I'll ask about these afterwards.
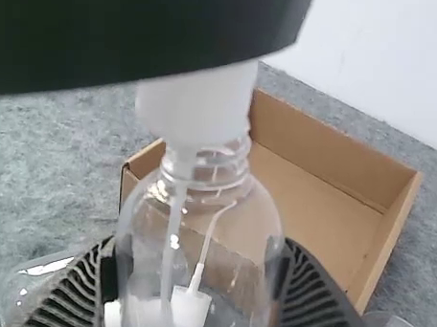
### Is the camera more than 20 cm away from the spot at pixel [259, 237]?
no

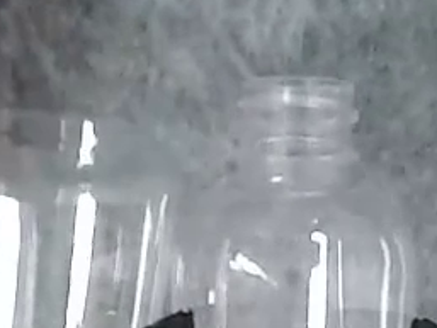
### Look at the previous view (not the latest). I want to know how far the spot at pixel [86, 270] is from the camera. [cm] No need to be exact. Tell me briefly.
11 cm from the camera.

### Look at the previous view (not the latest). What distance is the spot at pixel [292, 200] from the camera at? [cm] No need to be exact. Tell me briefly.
Approximately 34 cm.

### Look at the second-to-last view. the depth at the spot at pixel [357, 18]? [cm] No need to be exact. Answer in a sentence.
The spot at pixel [357, 18] sits about 44 cm away.

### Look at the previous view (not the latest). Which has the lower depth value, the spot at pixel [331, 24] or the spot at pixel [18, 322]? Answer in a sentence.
The spot at pixel [18, 322] sits closer.

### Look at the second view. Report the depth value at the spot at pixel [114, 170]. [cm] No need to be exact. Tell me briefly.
About 14 cm from the camera.

